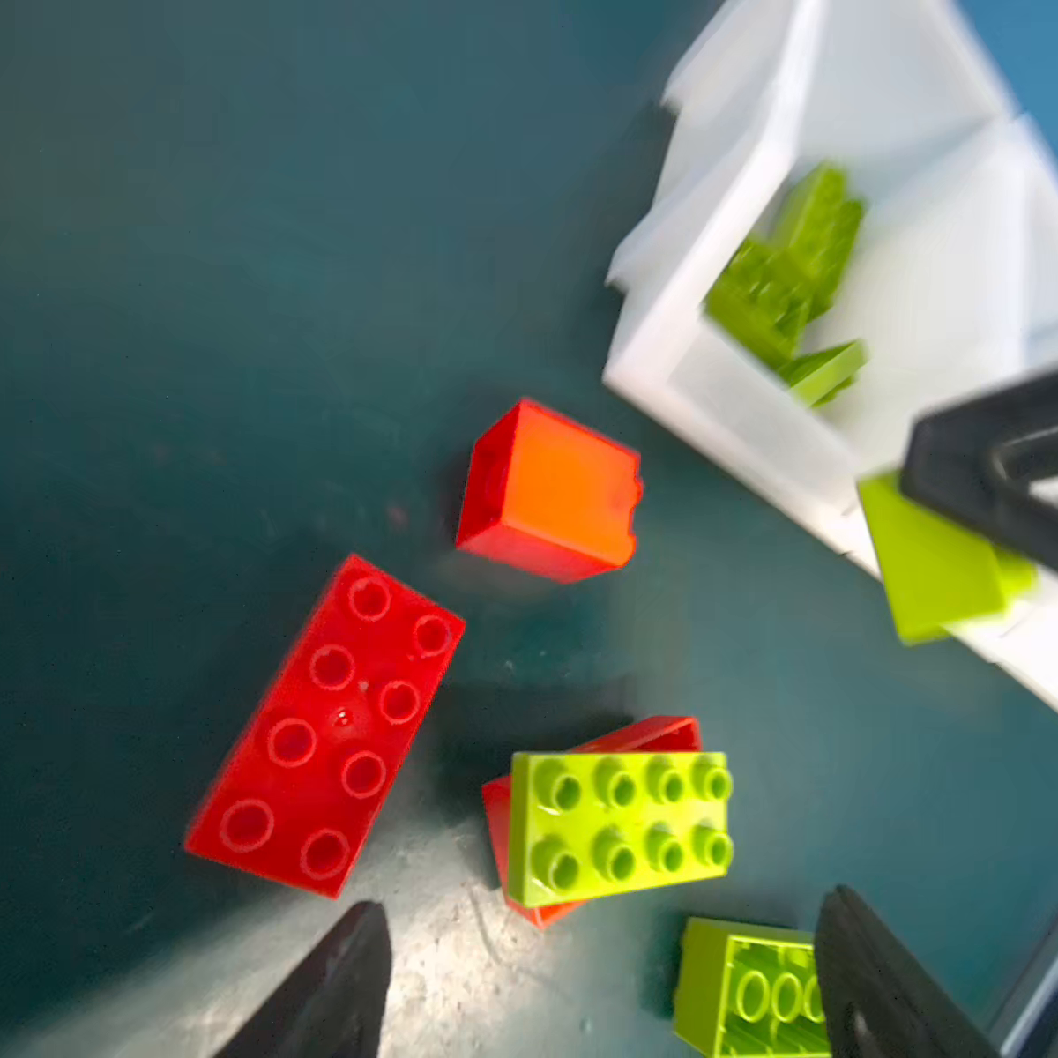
The vertical direction in the picture that takes the red cube at 550,495 to the long red brick at 330,725 is down.
For the long red brick at 330,725 to get to the red cube at 550,495, it must be dragged across the image to the right.
Horizontal move in the image needed to bring the long red brick at 330,725 to the green eight-stud brick at 616,830: right.
The way the red cube at 550,495 must go, vertically in the frame, to land at the green eight-stud brick at 616,830 is down.
